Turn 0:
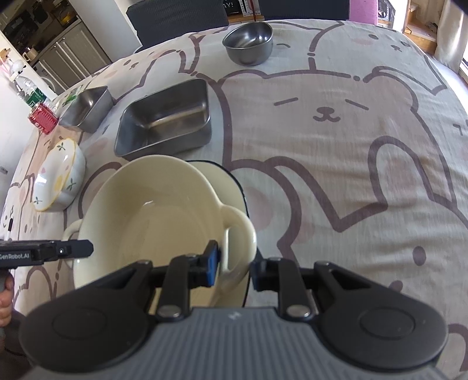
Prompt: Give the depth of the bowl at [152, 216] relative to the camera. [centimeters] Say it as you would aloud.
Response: Twenty centimetres

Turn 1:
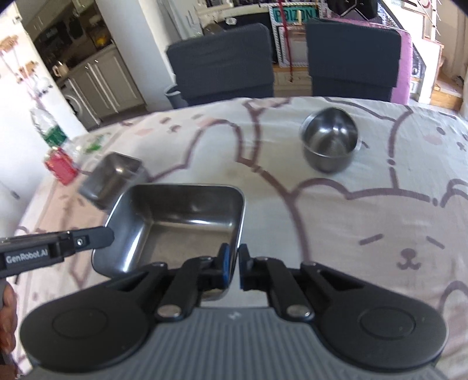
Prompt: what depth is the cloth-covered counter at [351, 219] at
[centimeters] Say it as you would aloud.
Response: Twenty-four centimetres

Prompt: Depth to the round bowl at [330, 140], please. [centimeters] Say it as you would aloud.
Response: Thirty-one centimetres

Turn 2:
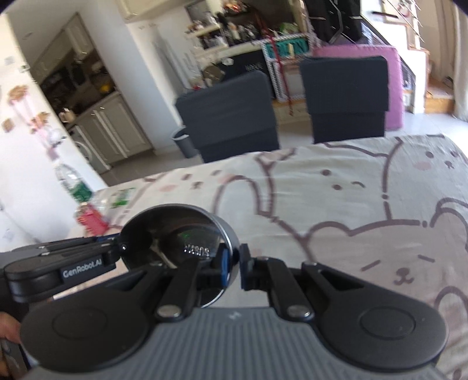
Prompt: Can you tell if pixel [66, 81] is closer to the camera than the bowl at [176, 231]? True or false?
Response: False

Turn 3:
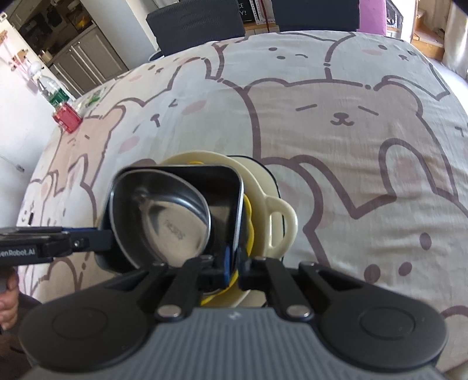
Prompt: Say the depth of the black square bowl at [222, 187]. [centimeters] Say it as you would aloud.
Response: Seventeen centimetres

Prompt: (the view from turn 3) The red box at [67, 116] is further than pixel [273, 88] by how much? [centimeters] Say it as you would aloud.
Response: Twelve centimetres

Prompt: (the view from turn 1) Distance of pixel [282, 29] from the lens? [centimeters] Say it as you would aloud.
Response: One hundred thirty centimetres

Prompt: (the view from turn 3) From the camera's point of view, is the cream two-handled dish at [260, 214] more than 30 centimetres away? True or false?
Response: False

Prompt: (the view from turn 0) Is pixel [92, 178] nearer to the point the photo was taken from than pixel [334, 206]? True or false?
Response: False

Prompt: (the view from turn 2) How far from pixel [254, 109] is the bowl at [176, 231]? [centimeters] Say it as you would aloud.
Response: Seventy-four centimetres

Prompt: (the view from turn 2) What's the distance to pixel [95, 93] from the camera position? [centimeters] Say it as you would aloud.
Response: Two hundred four centimetres

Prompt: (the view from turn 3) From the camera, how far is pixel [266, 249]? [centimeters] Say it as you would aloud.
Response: Seventeen centimetres

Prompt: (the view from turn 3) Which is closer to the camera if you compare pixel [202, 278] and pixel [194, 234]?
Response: Pixel [202, 278]

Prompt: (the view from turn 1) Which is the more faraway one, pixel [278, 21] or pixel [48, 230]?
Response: Pixel [278, 21]

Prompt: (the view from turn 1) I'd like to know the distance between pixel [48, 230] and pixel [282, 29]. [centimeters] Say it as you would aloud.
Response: One hundred eighty-seven centimetres

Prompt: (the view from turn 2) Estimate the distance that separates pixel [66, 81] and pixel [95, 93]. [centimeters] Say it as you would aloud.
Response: Seventy-nine centimetres

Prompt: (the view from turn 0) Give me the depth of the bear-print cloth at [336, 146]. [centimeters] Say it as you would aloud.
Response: Twenty-three centimetres

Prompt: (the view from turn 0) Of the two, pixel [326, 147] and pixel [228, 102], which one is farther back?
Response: Pixel [228, 102]

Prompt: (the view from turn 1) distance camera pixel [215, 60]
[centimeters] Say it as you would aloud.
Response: Sixty-eight centimetres

